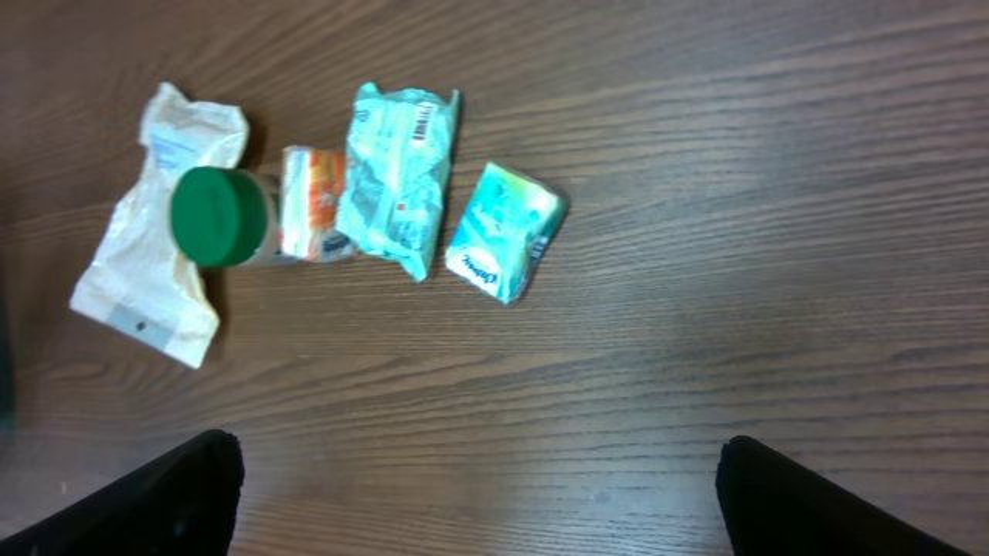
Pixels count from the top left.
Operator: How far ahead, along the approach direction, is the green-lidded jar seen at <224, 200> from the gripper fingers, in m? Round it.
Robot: 0.24 m
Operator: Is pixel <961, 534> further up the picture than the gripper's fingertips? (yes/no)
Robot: No
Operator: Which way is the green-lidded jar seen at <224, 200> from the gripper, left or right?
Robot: Left
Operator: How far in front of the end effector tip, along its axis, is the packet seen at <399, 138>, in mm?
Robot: 276 mm
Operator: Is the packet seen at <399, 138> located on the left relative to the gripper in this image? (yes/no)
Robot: Yes
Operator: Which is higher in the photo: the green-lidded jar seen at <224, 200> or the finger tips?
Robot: The green-lidded jar seen at <224, 200>
